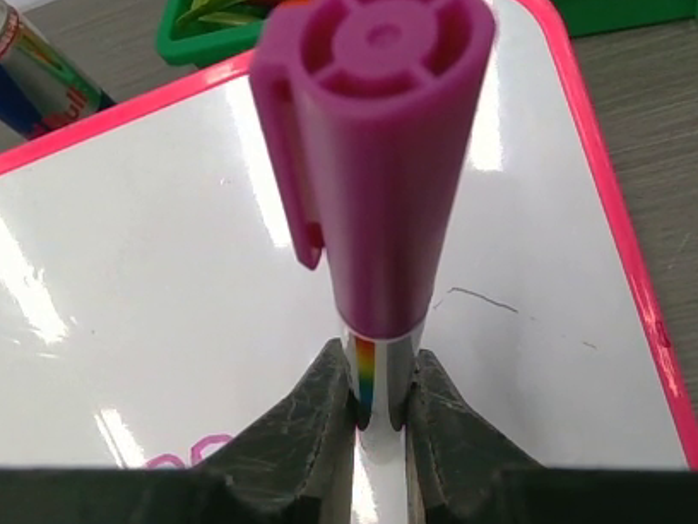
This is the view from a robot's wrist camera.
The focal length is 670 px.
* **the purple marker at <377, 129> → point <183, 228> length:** 159 mm.
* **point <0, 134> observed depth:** 550 mm.
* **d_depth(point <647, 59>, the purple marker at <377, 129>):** 306 mm.
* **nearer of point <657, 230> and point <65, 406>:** Point <65, 406>.
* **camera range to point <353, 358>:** 93 mm.
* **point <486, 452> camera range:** 84 mm.
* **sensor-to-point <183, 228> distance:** 195 mm.
